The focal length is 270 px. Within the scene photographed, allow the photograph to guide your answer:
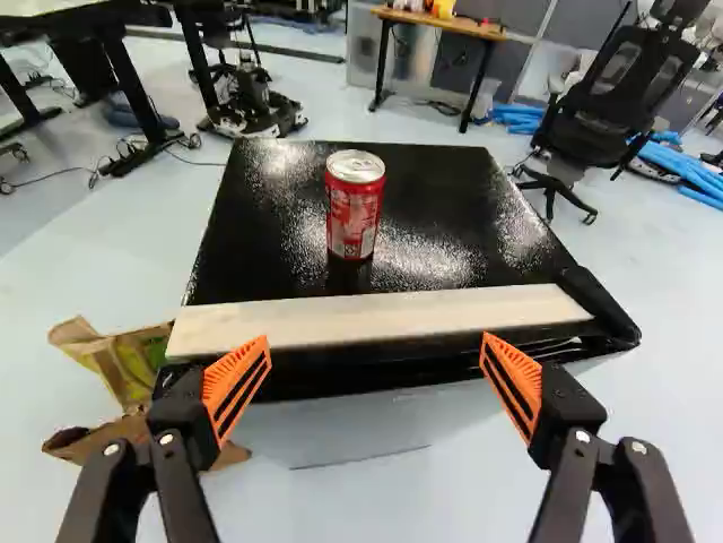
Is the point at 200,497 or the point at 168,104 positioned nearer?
the point at 200,497

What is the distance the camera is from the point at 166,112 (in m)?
2.135

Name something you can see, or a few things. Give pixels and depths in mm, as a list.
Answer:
- red can [353, 208]: 264 mm
- white strip [379, 318]: 271 mm

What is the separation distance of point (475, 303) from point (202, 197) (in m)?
1.729

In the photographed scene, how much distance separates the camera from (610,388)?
1.137 meters

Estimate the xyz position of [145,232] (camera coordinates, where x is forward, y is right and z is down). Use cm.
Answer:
(133.8, -113.9, -25.2)

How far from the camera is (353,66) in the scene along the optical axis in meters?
2.781

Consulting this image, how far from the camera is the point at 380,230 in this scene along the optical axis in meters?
0.355

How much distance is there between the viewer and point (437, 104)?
2.736 meters

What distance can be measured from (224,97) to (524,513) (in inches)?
121.61

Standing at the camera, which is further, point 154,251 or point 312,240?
point 154,251

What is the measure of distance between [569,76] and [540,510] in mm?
2622

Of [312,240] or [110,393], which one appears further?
[110,393]

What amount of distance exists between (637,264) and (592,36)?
2116 mm

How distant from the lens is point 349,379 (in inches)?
9.90

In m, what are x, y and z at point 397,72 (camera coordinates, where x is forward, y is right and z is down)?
(2.666, 0.247, -2.088)

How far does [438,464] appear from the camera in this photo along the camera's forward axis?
88.1 centimetres

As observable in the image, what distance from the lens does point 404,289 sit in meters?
0.300
